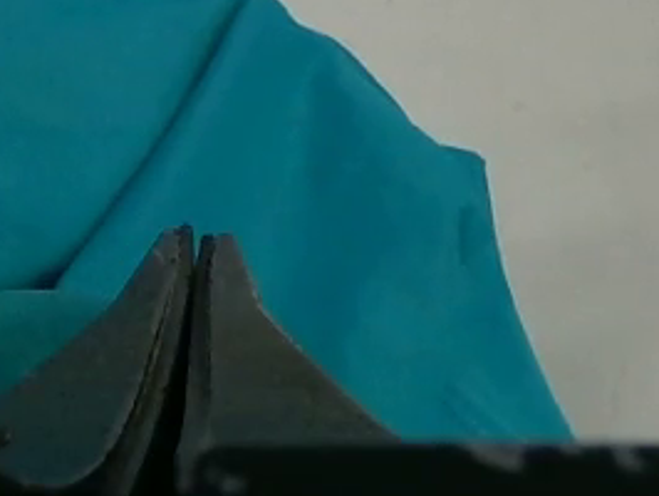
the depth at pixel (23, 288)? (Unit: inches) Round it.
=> 12 inches.
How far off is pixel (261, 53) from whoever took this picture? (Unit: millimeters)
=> 375 millimeters.
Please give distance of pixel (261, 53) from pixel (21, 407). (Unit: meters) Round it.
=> 0.31 meters.
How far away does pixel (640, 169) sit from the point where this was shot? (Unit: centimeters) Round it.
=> 51 centimeters.
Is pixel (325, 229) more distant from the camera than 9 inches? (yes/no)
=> Yes.
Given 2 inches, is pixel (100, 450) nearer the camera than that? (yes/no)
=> No.
